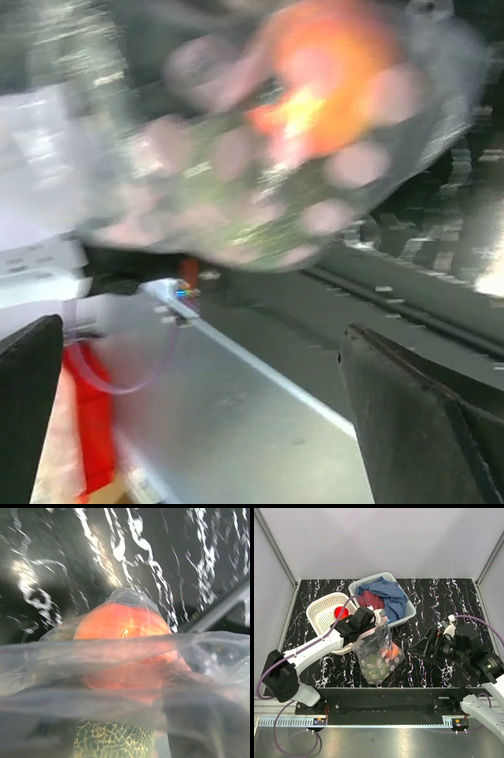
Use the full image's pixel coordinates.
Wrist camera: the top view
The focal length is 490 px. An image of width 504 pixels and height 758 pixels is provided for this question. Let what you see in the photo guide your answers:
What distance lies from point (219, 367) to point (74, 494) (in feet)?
1.71

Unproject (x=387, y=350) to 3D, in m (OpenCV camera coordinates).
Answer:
(0.033, 0.024, 0.121)

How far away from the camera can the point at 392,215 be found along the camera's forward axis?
395 millimetres

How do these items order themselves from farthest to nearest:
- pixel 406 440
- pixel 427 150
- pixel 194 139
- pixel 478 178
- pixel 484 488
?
1. pixel 478 178
2. pixel 427 150
3. pixel 194 139
4. pixel 406 440
5. pixel 484 488

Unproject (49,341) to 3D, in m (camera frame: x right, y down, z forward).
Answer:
(-0.058, 0.026, 0.133)

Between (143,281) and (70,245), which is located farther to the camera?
(143,281)

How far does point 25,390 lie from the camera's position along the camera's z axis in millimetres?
113

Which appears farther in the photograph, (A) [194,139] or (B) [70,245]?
(B) [70,245]

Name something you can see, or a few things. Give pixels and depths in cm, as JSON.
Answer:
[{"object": "bag", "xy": [210, 153], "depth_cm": 23.2}]

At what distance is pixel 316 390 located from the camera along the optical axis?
1.575 feet

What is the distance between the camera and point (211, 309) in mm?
598

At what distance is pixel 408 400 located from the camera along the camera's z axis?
100 mm

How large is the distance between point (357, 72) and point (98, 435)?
879 mm

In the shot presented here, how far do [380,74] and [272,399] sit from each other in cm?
38.9

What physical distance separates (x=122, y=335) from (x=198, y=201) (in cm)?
63.9

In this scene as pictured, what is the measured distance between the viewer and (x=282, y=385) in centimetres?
51.8

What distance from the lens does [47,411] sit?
0.429 feet

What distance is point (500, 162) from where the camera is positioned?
330 millimetres
